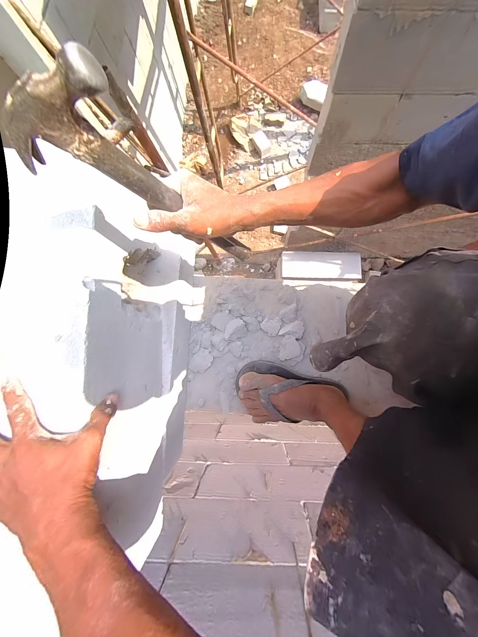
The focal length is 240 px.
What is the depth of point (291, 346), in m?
0.514
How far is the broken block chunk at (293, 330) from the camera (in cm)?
52.9
